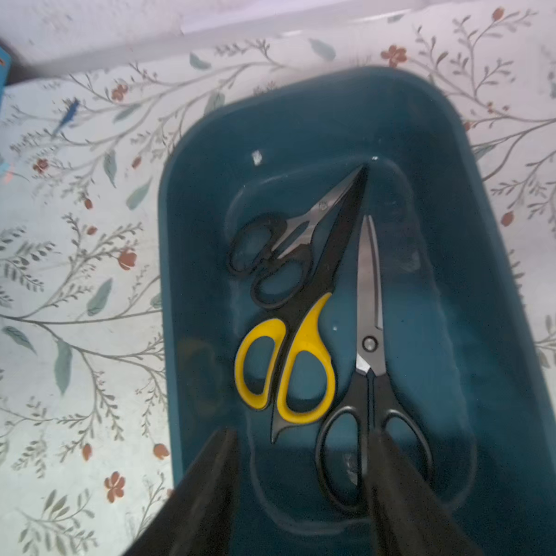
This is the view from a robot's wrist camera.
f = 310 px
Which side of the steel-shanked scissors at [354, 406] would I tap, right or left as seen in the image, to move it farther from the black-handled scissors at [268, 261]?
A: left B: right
A
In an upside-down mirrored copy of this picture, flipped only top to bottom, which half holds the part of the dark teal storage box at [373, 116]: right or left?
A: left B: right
B
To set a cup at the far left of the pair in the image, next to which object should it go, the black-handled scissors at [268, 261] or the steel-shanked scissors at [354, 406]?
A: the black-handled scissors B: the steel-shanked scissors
A
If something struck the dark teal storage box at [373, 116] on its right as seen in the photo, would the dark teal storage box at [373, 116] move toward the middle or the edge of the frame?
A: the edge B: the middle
B
